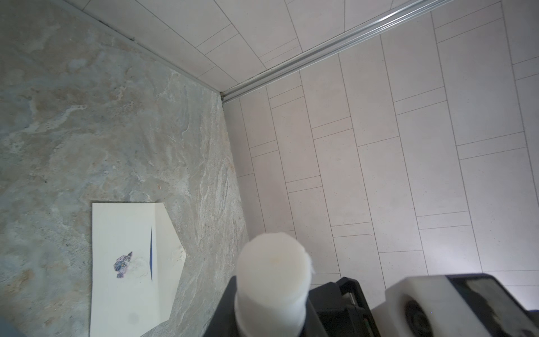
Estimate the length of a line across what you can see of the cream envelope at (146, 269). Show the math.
Actual size: about 17.0 cm
Opposite edges: (92, 269), (181, 270)
Size in the image = sqrt((181 - 92)^2 + (270 - 269)^2) = 89 px
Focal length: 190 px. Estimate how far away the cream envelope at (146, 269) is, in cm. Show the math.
Depth = focal length * actual size / size in the image = 190 * 17.0 / 89 = 36.3 cm
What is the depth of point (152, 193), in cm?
40.4
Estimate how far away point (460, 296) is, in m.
0.088
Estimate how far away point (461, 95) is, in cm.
52.1
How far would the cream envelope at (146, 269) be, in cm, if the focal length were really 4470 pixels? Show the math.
Depth = focal length * actual size / size in the image = 4470 * 17.0 / 89 = 853.8 cm
